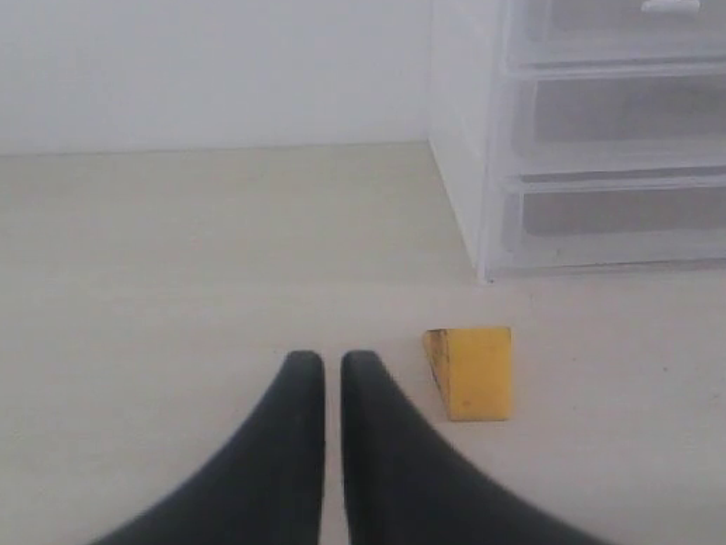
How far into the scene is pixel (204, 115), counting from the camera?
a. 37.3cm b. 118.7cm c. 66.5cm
c. 66.5cm
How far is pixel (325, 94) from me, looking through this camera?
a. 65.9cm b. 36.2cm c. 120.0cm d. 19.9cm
a. 65.9cm
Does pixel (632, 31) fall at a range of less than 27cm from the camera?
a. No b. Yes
a. No
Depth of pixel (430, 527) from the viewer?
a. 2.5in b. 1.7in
a. 2.5in
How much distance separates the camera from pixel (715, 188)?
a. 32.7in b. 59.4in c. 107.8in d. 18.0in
d. 18.0in
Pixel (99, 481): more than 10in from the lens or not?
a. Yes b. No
a. Yes
